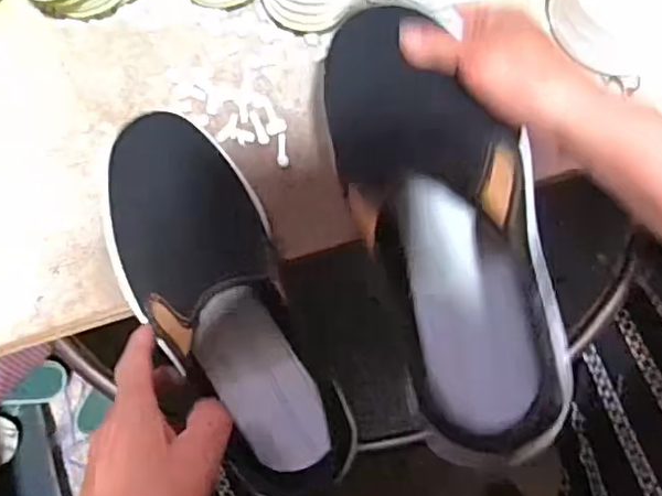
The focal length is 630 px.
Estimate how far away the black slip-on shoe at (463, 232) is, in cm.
32.1
